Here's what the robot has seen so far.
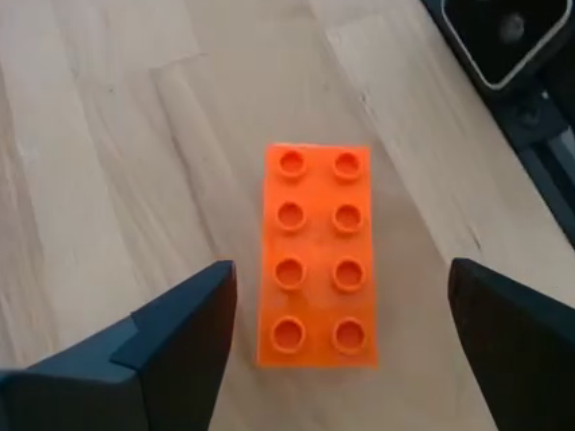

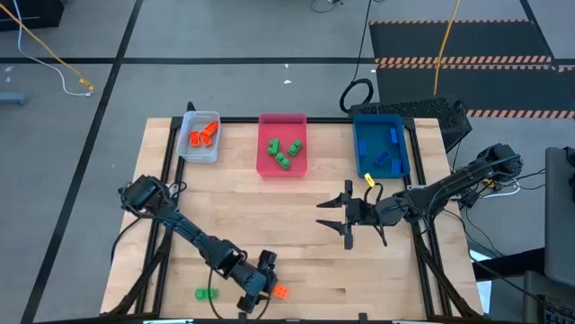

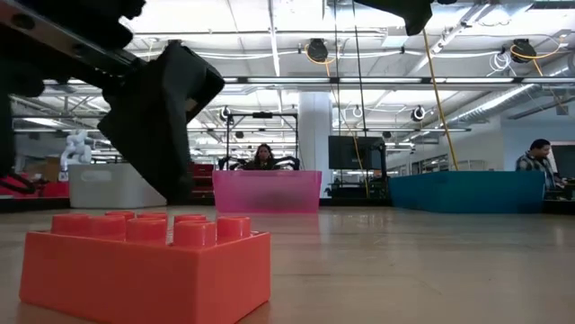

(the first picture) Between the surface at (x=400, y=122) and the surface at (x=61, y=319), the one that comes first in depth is the surface at (x=61, y=319).
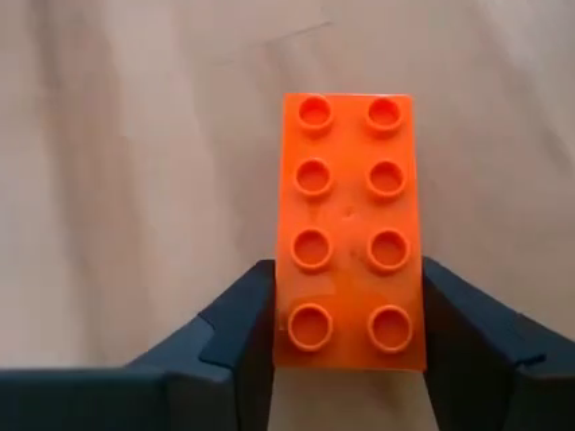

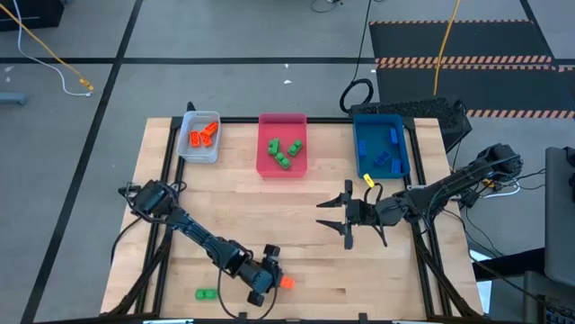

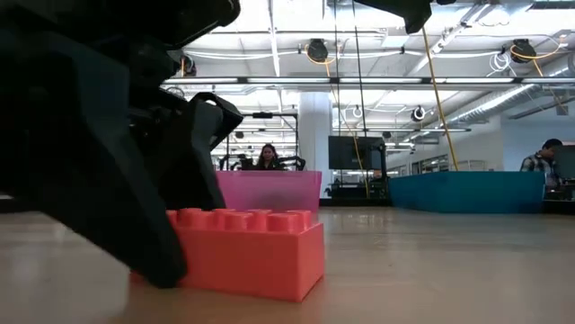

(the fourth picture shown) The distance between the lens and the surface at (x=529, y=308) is 10.8 cm.
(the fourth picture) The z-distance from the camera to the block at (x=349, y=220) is 9.7 cm.
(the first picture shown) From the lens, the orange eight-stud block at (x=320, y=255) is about 12.1 cm away.
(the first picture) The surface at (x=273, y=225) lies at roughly 12.3 cm from the camera.
